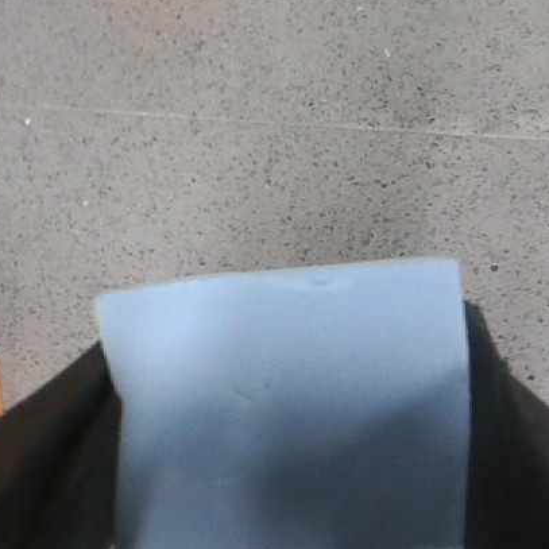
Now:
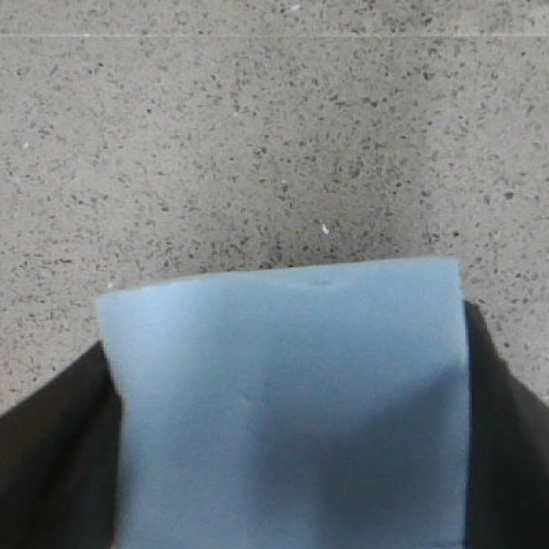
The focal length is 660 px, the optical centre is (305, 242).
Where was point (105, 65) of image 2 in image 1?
[159, 139]
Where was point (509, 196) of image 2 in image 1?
[494, 269]
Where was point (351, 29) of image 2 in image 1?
[367, 122]
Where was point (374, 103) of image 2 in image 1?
[384, 184]
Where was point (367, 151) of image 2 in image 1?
[376, 224]
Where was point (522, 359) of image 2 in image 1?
hidden
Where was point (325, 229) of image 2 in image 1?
hidden
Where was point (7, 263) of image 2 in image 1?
[62, 303]
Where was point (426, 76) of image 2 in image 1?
[429, 165]
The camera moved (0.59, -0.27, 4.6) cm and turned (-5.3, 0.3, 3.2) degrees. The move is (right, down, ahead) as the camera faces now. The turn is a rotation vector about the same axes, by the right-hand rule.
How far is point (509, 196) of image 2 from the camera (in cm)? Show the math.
Same point in image 1: (494, 269)
Lens distortion: small
With the camera's turn undone = (494, 269) rotated by (5.3, -0.3, -3.2) degrees = (490, 197)
Parallax in x = 490 - 509 = -19 px
Pixels from centre = 490 - 305 = 185 px
Depth = (focal length * move right - pixels from centre * move ahead) / parallax = (660 * 0.59 - 185 * 4.6) / (-19) = (389.4 - 851) / (-19) = -461.6 / (-19) = 24.3 cm
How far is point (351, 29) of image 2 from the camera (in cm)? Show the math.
Same point in image 1: (367, 122)
Lens distortion: small
With the camera's turn undone = (367, 122) rotated by (5.3, -0.3, -3.2) degrees = (356, 54)
Parallax in y = 54 - 29 = 25 px
Pixels from centre = 54 - 242 = -188 px
Depth = (focal length * move down - pixels from centre * move ahead) / parallax = (660 * (-0.27) - (-188) * 4.6) / 25 = (-178.2 - (-864.8)) / 25 = 686.6 / 25 = 27.5 cm
